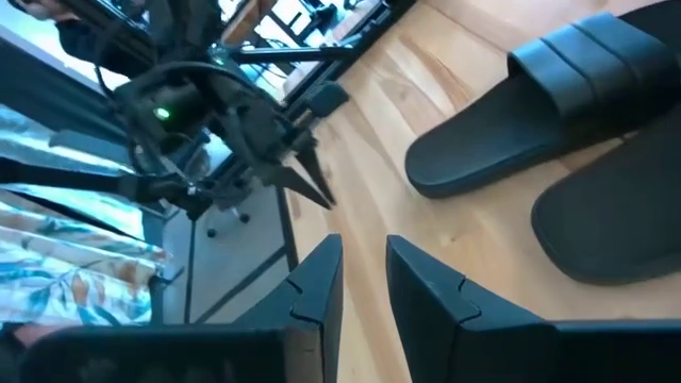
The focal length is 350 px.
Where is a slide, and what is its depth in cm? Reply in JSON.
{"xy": [592, 83], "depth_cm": 25.5}
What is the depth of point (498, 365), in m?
0.05
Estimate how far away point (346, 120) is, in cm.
57.3
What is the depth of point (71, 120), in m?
2.87
